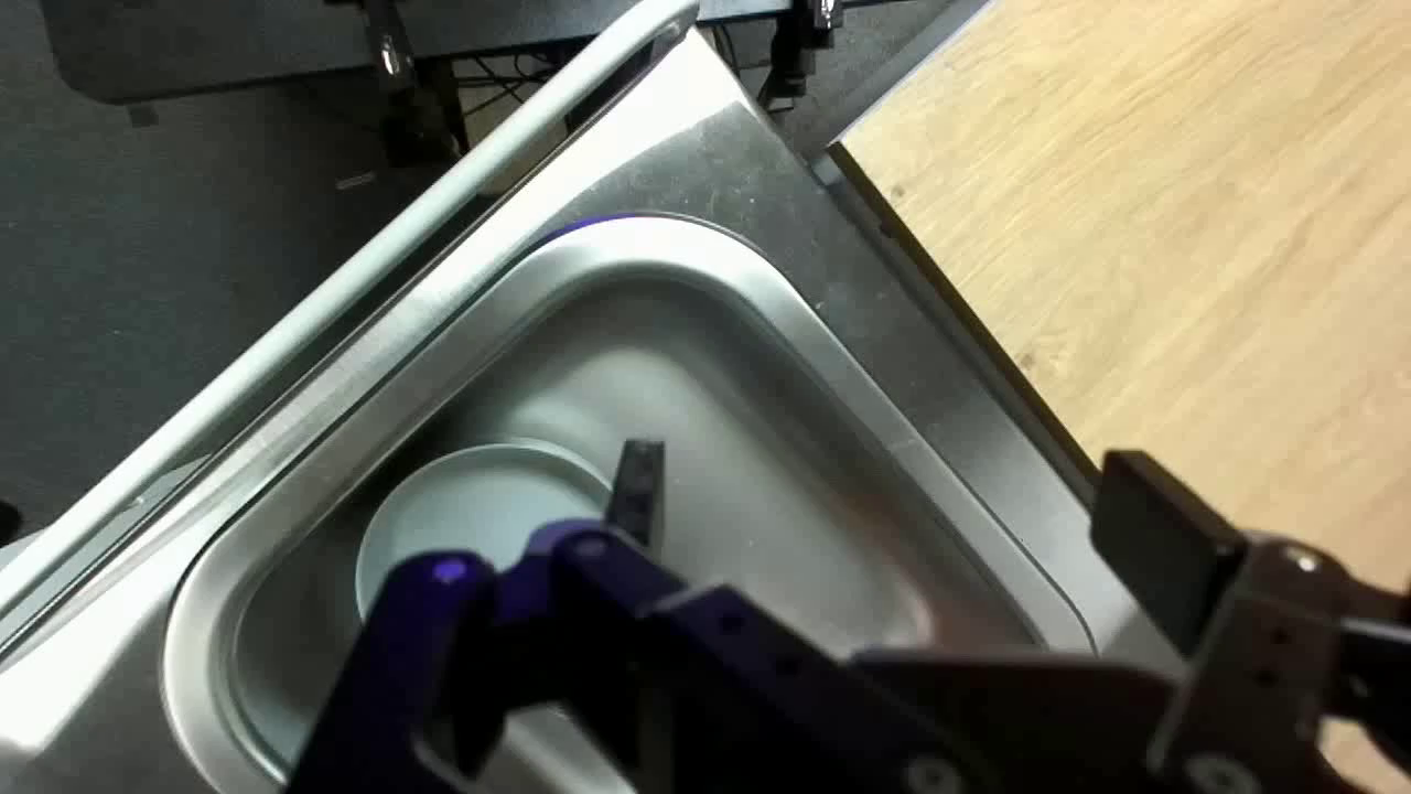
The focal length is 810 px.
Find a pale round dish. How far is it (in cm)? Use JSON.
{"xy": [474, 508], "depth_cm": 55.9}
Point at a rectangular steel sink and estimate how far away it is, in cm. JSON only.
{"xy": [750, 497], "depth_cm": 60.1}
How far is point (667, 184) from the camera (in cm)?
46.0
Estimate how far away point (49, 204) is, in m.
1.125
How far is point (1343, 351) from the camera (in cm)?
55.3
